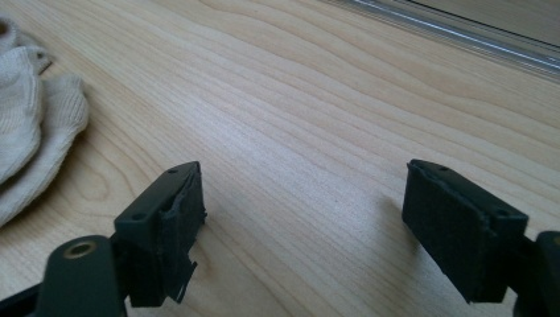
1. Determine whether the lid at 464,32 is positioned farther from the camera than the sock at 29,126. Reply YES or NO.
YES
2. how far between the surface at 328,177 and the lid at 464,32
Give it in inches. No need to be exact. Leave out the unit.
5
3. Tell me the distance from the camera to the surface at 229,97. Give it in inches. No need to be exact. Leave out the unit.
5
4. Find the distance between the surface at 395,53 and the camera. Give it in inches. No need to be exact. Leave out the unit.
6
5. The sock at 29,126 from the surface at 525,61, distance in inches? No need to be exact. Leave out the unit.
9
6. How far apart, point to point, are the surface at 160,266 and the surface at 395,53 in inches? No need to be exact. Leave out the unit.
6
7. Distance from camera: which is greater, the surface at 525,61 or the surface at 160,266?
surface at 525,61
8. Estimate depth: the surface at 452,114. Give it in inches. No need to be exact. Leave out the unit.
5
